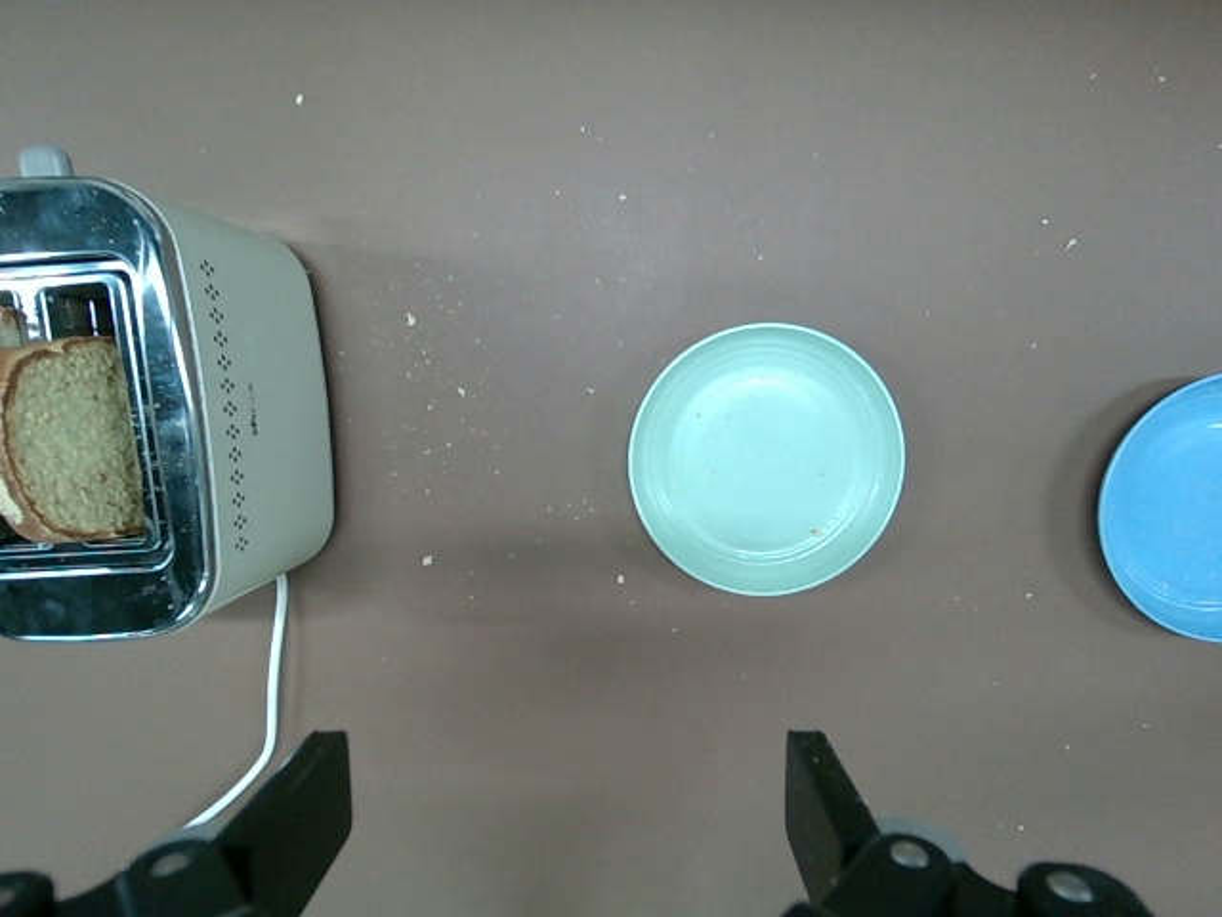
Pulling the toaster toward the side edge of the photo it's closest to: left or right?
Left
With the camera turning leftward, would whatever is at the centre of the current view leave the shot later or earlier than the toaster?
Earlier
If the blue plate at (x=1159, y=497) were slid straight up to the top edge of the photo, would it still be in the left half?
No
